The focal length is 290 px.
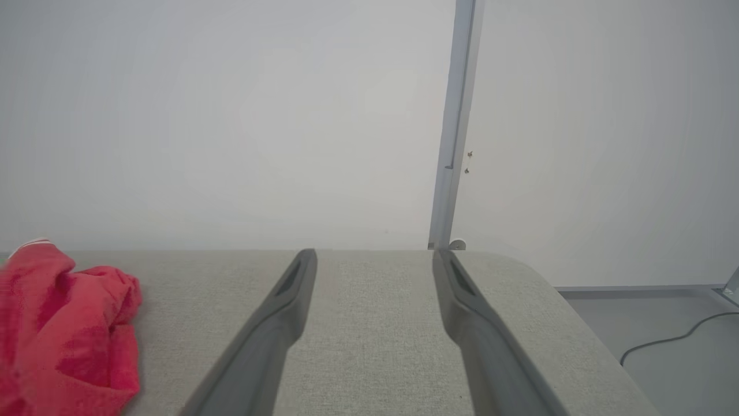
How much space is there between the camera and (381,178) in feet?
1.941

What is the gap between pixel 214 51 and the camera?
0.479 metres

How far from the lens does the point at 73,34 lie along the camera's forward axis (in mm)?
451

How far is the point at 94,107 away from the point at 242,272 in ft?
1.422

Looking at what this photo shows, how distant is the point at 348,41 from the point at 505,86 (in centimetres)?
33.4

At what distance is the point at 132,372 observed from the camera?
0.243 meters

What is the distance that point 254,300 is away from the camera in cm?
35.4

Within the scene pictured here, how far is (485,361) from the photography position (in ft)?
0.214

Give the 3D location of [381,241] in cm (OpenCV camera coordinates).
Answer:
(3.2, 7.9, 65.7)

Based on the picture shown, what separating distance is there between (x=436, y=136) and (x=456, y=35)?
18.6 cm

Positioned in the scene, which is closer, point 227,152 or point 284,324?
point 284,324

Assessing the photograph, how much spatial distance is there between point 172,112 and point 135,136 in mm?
91

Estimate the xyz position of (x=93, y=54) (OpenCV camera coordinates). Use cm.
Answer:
(-47.4, -26.3, 46.6)

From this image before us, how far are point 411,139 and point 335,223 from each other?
0.241 meters

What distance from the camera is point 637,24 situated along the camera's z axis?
0.533m

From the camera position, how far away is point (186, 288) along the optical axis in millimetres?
372

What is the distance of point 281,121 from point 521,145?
0.520 m

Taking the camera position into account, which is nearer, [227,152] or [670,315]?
[227,152]

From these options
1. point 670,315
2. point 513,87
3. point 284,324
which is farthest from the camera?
point 670,315

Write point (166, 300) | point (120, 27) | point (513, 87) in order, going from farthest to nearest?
point (513, 87) → point (120, 27) → point (166, 300)

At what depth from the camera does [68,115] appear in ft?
1.651

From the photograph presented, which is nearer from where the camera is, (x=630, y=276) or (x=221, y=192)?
(x=221, y=192)

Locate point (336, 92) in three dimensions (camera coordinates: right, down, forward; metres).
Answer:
(-0.058, -0.208, 0.517)
